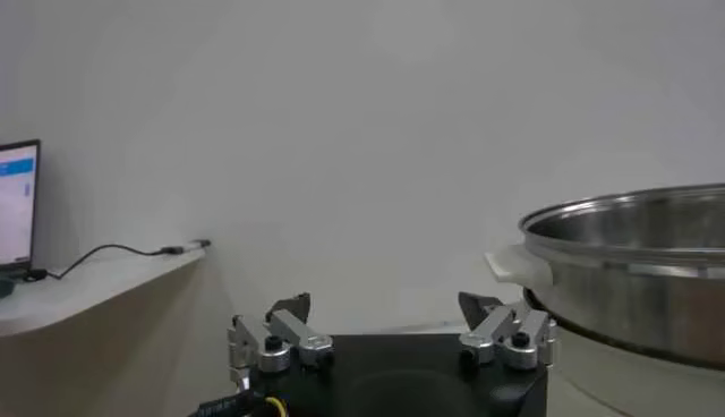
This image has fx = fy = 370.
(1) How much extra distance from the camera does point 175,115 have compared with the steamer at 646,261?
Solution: ~45.0 cm
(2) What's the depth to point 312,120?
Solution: ~66.2 cm
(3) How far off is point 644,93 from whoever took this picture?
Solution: ~60.7 cm
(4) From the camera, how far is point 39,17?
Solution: ~67.9 cm
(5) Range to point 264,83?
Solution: ~66.2 cm
